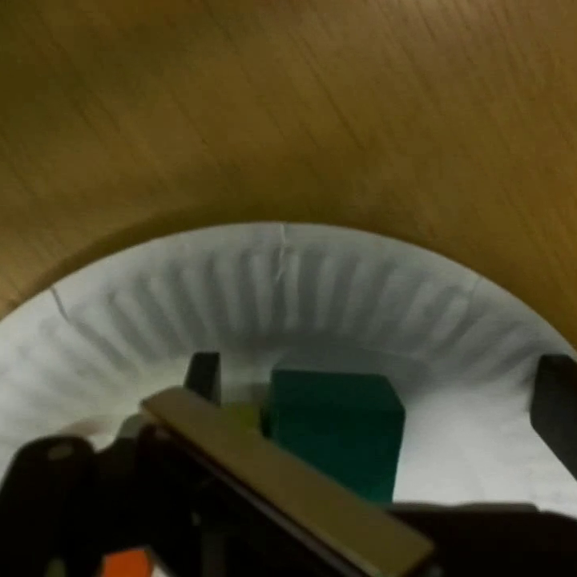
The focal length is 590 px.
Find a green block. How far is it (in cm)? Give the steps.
Pixel: (335, 413)
Endpoints: (266, 420), (401, 442)
Apparent span = sqrt((401 - 266)^2 + (442 - 420)^2) = 137 px
Real span ≈ 3.5 cm
Depth = focal length * real span / apparent span = 590 * 3.5 / 137 = 15.1 cm
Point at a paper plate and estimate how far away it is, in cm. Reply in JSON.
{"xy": [285, 295], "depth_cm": 16.2}
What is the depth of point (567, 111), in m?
0.155
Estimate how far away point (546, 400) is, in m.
0.154
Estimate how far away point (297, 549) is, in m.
0.078
